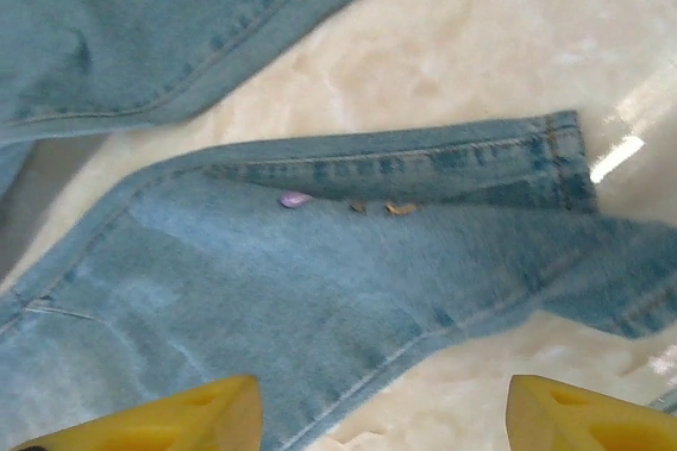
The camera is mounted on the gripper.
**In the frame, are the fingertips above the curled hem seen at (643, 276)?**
no

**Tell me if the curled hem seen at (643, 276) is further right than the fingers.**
yes

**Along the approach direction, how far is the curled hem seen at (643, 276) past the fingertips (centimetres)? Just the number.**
10.3

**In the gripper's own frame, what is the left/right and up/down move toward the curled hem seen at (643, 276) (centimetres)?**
right 11.4, down 3.7

